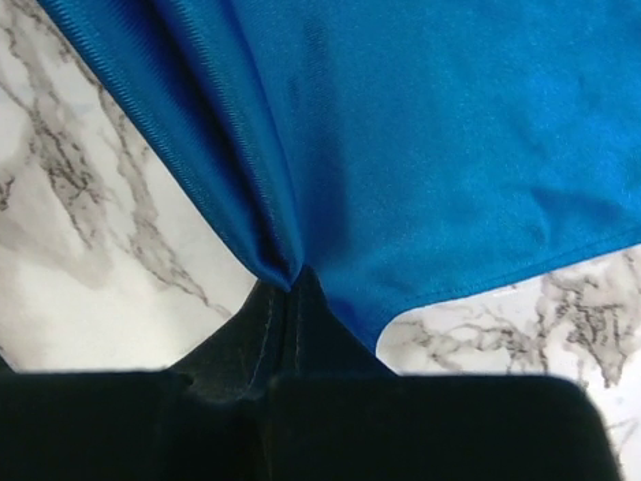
Question: Based on this photo, what's the distance between point (x=249, y=100) and point (x=439, y=12)? Answer in inches.
Answer: 2.0 inches.

Question: Give me the range from the camera to point (x=487, y=135). Answer in inches.
Answer: 5.6 inches.

Question: What's the depth to point (x=249, y=100)? Answer in inches.
Answer: 4.7 inches.

Question: What distance separates point (x=537, y=346) from the camera? Answer in inches.
Answer: 7.4 inches.

Question: What's the z-distance of point (x=274, y=167) from the camera? Answer in inches.
Answer: 5.1 inches.

Question: Estimate, in the real 3D scene, the distance from point (x=487, y=135) to point (x=412, y=358). Answer in inches.
Answer: 3.4 inches.

Question: What's the straight distance from point (x=474, y=10) over to point (x=274, y=167)? Answer in inches.
Answer: 2.4 inches.

